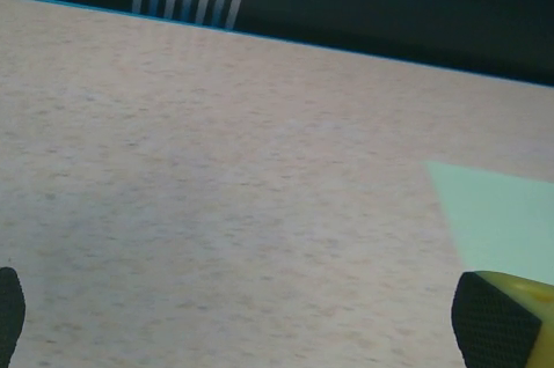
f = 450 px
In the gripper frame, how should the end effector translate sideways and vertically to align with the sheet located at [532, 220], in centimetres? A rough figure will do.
28 to the right; 20 down
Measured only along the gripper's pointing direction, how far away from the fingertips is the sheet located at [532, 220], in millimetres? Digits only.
274
